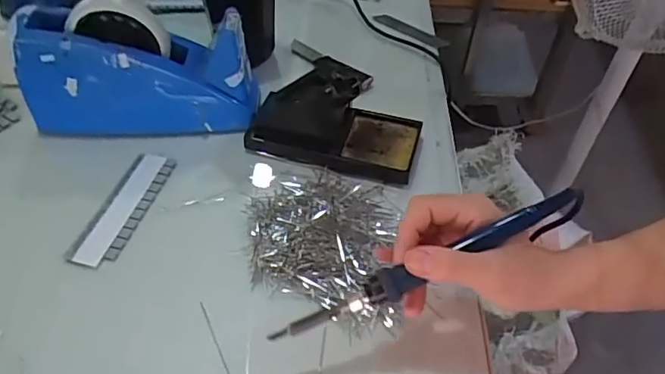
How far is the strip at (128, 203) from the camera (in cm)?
46.7
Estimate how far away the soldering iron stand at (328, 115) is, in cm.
49.8
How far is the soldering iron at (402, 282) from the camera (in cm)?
34.8
